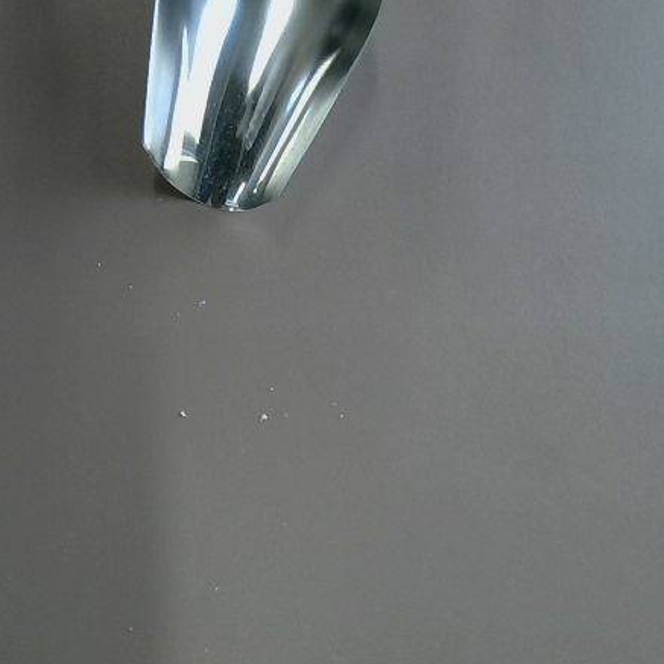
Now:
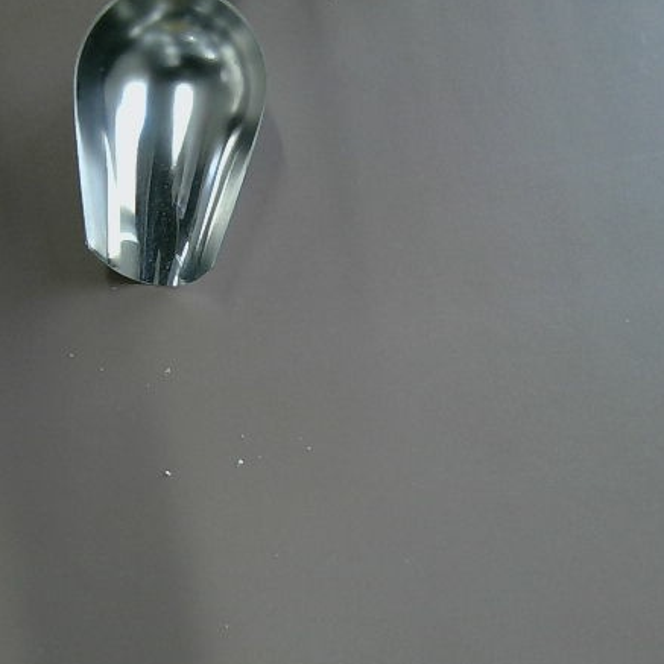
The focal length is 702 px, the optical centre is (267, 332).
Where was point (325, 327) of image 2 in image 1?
[384, 289]
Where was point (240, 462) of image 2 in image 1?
[264, 417]
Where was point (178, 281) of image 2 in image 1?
[234, 207]
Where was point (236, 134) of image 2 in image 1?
[333, 55]
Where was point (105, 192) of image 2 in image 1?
[174, 87]
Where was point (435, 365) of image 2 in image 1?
[493, 353]
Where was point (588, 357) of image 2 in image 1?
[657, 376]
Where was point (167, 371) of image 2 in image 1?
[202, 303]
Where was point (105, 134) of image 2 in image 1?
[186, 22]
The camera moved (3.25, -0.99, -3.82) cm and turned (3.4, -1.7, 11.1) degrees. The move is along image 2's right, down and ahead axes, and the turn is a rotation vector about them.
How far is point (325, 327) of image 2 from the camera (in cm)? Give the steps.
Same point in image 1: (384, 289)
Lens distortion: small
Without the rotation = (384, 289) rotated by (-3.4, 1.7, -11.1) degrees = (399, 307)
Shift in x = 399 − 325 = 74 px
Pixels from centre = 399 − 267 = 132 px
Depth = (focal length × move right − pixels from centre × move ahead) / shift = (702 × 3.25 − 132 × (-3.82)) / 74 = (2281.5 − (-504.24)) / 74 = 2785.74 / 74 = 37.6 cm
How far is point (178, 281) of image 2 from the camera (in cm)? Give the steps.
Same point in image 1: (234, 207)
Lens distortion: small
Without the rotation = (234, 207) rotated by (-3.4, 1.7, -11.1) degrees = (236, 256)
Shift in x = 236 − 178 = 58 px
Pixels from centre = 236 − 267 = -31 px
Depth = (focal length × move right − pixels from centre × move ahead) / shift = (702 × 3.25 − (-31) × (-3.82)) / 58 = (2281.5 − 118.42) / 58 = 2163.08 / 58 = 37.3 cm
